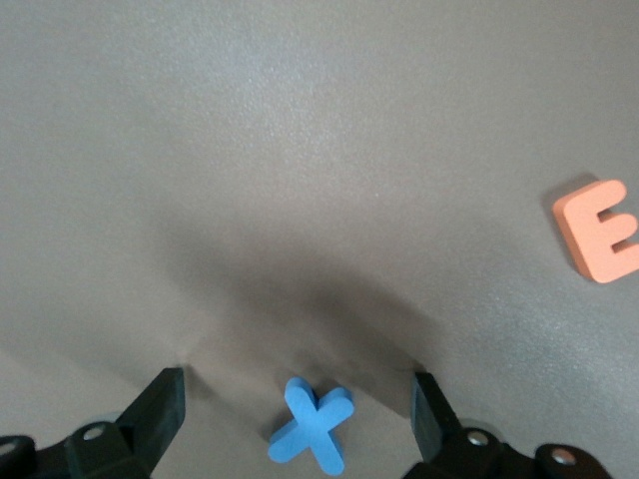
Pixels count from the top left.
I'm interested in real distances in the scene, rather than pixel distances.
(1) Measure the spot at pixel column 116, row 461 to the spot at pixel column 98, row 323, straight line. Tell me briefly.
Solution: Roughly 7.5 centimetres.
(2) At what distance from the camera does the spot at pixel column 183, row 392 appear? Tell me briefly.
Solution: Estimated at 15.0 centimetres.
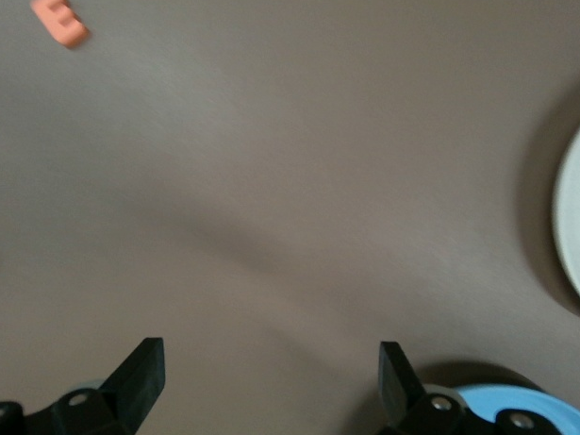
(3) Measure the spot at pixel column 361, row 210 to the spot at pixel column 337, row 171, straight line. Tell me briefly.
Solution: Roughly 3.3 centimetres.
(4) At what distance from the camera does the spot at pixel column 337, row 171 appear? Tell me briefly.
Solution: Estimated at 25.7 centimetres.
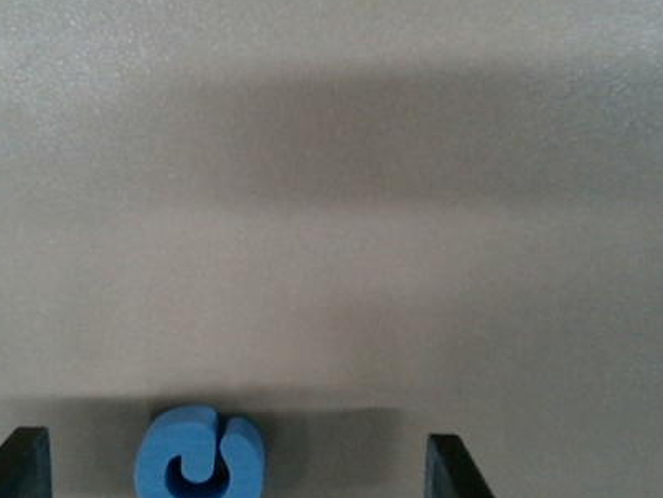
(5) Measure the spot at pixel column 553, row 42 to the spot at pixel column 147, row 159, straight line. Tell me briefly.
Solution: Roughly 9.4 centimetres.
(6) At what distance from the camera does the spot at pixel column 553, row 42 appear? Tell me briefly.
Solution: Estimated at 14.2 centimetres.
